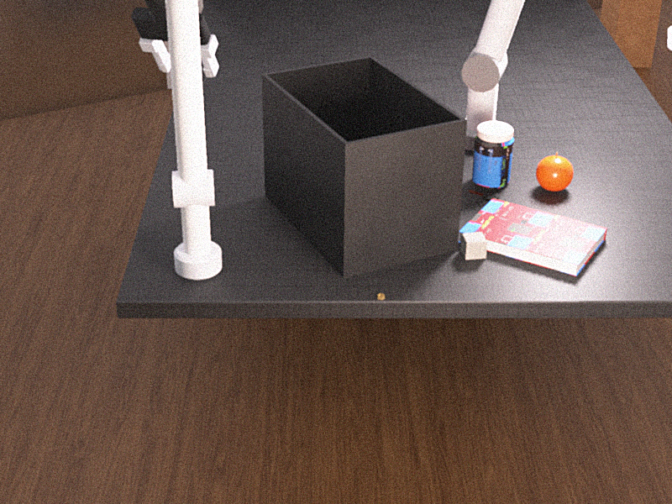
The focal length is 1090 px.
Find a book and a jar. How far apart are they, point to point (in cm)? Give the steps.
Book: pixel (537, 236), depth ≈ 171.4 cm
Jar: pixel (492, 154), depth ≈ 186.1 cm
Difference in the image plane ≈ 14.9 cm
Depth difference = 186.1 - 171.4 = 14.7 cm
Straight-line distance = √(difference in the image plane² + depth difference²) = √(14.9² + 14.7²) = 20.9 cm
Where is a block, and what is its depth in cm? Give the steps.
Location: (474, 245)
Opposite edges: (473, 233), (473, 259)
Apparent size = 259 - 233 = 26 px
Actual size ≈ 4.0 cm
Distance = focal length × actual size / apparent size = 1090 × 4.0 / 26 = 167.7 cm
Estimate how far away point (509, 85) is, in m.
2.32
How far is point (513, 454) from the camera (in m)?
2.30
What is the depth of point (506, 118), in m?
2.17
